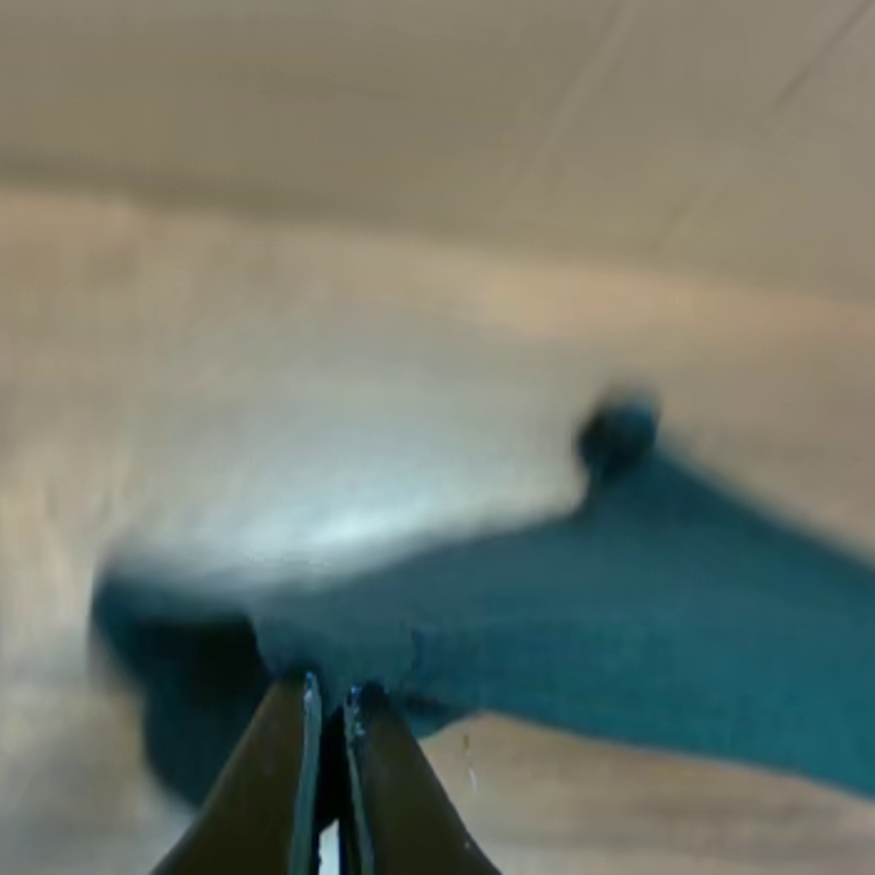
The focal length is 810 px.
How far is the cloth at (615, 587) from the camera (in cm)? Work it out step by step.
Real span ≈ 24.3 cm
Edge pixels: (610, 738), (623, 407)
Apparent span = sqrt((623 - 610)^2 + (738 - 407)^2) = 331 px
Distance = focal length * real span / apparent span = 810 * 24.3 / 331 = 59.5 cm
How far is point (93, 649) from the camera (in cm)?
50.4
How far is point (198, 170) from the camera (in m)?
0.618
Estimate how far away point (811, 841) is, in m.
0.532
